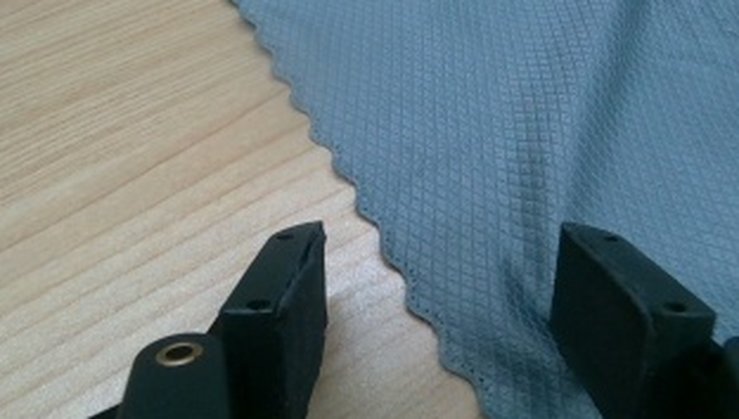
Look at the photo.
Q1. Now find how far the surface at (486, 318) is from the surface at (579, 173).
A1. 0.047 meters.

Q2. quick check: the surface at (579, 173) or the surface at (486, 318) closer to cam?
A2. The surface at (486, 318).

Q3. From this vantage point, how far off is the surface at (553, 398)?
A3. 0.096 meters.

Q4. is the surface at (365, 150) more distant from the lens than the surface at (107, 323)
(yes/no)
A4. Yes.

